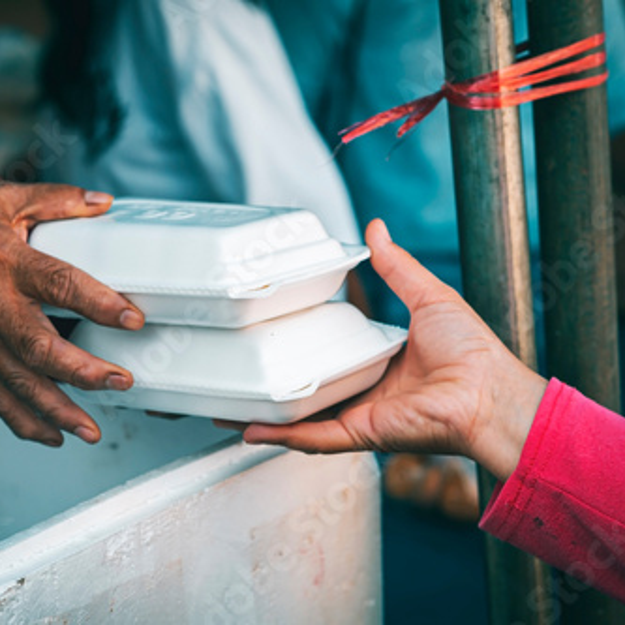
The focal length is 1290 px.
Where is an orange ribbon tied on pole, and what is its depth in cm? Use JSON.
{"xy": [500, 87], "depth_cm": 79.5}
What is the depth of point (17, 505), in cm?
107.6
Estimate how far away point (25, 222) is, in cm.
86.1
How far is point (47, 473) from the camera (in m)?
1.06
